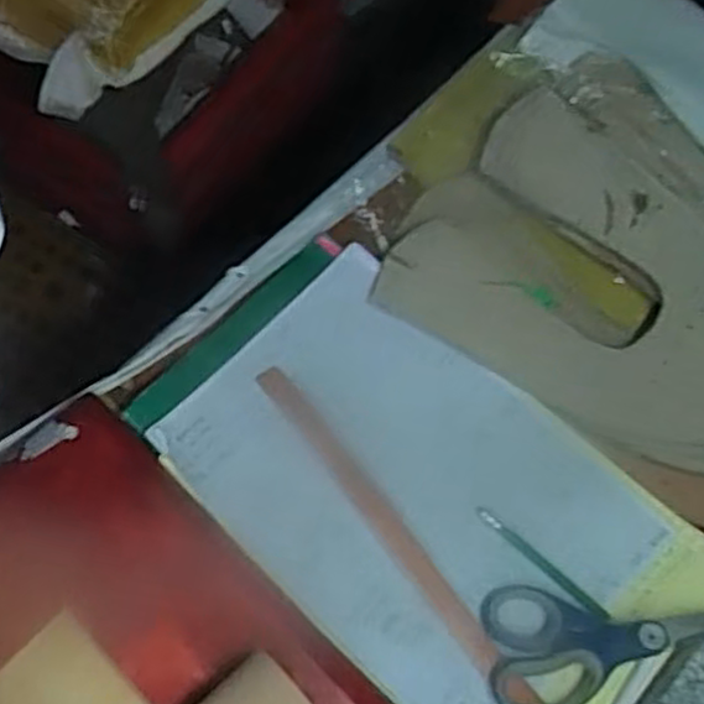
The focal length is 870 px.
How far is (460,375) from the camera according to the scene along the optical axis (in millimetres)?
629

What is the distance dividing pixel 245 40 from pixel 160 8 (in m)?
0.669

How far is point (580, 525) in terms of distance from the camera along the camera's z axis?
1.993ft

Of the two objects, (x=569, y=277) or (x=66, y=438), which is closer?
(x=66, y=438)

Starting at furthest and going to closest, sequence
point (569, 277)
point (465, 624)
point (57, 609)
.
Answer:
1. point (569, 277)
2. point (465, 624)
3. point (57, 609)

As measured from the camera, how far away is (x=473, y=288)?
651 mm

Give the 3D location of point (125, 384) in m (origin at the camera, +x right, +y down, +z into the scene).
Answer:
(-0.158, 0.022, 0.595)

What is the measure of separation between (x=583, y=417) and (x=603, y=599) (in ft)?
0.405

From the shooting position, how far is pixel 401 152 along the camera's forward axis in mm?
710

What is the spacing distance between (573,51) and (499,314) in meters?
0.227

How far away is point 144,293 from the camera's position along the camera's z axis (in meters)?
1.322

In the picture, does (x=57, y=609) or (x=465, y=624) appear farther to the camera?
(x=465, y=624)

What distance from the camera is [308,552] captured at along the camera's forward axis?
56.3cm

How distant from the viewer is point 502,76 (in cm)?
70.5

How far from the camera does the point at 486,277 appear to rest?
0.657 m

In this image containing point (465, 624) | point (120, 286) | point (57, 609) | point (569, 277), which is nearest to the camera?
point (57, 609)

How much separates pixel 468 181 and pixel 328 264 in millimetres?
137

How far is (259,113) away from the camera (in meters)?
1.352

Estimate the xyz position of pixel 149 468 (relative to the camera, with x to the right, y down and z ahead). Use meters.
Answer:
(-0.130, 0.075, 0.547)

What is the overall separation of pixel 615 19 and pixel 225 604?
0.534 m

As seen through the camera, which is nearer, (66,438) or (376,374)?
(66,438)

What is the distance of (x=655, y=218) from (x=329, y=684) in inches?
16.50

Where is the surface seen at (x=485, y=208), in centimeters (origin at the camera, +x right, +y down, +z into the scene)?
(9.9, -10.8, 68.1)
